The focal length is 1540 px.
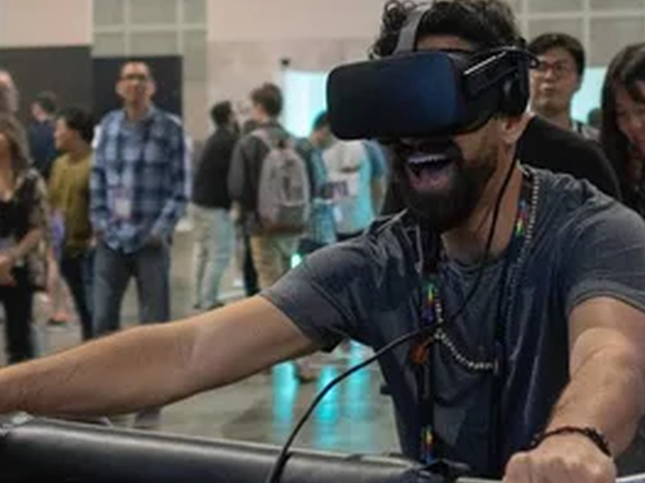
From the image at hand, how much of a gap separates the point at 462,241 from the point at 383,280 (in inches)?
4.8

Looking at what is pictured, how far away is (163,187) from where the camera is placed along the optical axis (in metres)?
7.66

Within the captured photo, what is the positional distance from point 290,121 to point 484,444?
32.9 ft

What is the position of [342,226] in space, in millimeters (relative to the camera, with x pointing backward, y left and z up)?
(-10109, -130, 96)

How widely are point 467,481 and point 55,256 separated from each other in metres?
8.36

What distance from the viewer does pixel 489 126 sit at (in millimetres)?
1819

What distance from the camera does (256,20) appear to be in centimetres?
1142

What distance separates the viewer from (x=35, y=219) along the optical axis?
713cm

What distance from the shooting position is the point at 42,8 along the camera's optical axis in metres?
11.5

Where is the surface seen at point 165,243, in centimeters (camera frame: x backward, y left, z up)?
(-765, 76, -1)

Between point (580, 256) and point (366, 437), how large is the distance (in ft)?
16.5

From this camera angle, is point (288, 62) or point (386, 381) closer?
point (386, 381)

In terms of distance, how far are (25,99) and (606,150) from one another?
926 centimetres

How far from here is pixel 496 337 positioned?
1907 millimetres

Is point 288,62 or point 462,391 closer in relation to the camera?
point 462,391

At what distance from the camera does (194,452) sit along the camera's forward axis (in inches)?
53.6

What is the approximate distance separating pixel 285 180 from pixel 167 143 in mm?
1306

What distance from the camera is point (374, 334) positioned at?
6.71 feet

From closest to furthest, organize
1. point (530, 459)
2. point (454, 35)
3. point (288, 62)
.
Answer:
1. point (530, 459)
2. point (454, 35)
3. point (288, 62)

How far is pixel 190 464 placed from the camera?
1.36 metres

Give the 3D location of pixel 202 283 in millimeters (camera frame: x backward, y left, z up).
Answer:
(-11355, 868, -304)

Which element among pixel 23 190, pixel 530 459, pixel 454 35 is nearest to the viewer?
pixel 530 459
